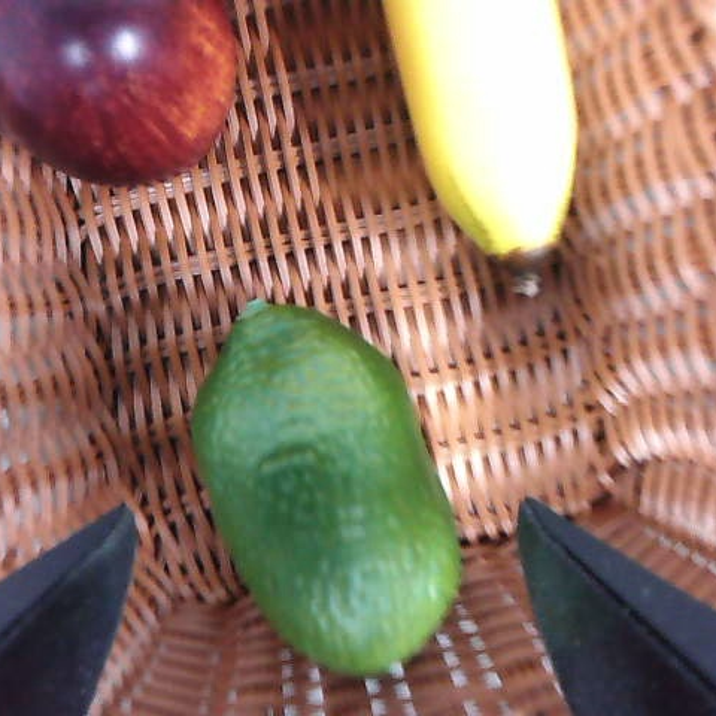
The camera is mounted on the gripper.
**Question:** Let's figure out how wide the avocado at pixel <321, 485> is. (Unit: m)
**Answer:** 0.051

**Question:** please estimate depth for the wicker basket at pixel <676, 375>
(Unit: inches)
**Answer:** 6.4

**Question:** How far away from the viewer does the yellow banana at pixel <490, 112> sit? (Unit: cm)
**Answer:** 15.3

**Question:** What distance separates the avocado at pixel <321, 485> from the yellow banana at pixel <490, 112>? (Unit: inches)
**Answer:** 3.6

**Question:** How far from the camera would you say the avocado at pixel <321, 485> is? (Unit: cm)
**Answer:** 13.9

